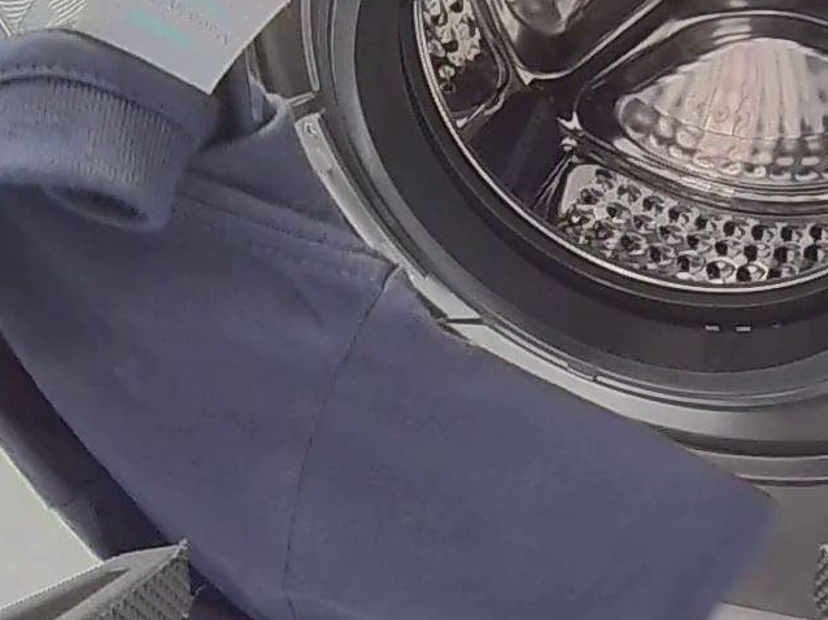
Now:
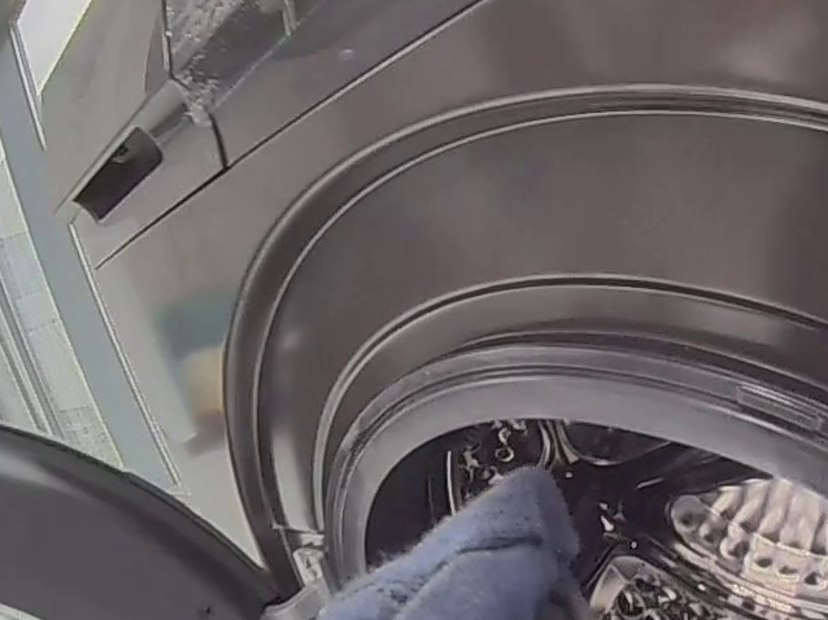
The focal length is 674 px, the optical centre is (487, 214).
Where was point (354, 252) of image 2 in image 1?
out of view
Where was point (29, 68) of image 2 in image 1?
out of view
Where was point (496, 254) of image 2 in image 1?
out of view
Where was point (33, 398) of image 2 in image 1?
hidden
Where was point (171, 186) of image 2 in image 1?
out of view
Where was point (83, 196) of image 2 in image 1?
out of view
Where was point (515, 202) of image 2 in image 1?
out of view
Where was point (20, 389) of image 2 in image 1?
out of view
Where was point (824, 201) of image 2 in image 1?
out of view
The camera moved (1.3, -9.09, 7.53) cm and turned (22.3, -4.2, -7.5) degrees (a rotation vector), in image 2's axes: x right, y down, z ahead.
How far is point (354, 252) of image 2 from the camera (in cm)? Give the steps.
Match in image 1: out of view, so can't triangulate
Estimated depth ≈ 22.4 cm
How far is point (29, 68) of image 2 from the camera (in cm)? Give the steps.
Match in image 1: out of view, so can't triangulate
Estimated depth ≈ 237.7 cm
